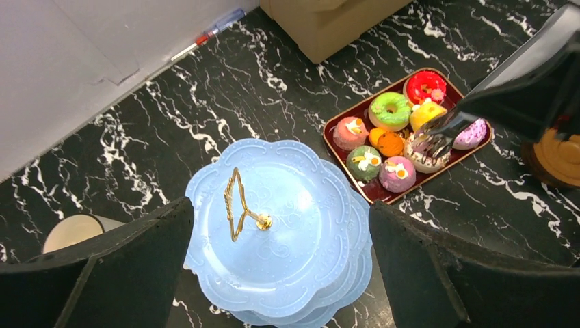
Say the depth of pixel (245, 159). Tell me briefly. From the lens, pixel (245, 159) is about 27.6 centimetres away.
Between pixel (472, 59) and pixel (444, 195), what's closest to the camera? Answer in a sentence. In the depth comparison of pixel (472, 59) and pixel (444, 195), the closer one is pixel (444, 195).
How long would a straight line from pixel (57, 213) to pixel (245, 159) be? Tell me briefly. Straight-line distance, pixel (57, 213) to pixel (245, 159): 43.6 centimetres.
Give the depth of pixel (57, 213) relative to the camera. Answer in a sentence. The distance from the camera to pixel (57, 213) comes out to 50.9 centimetres.
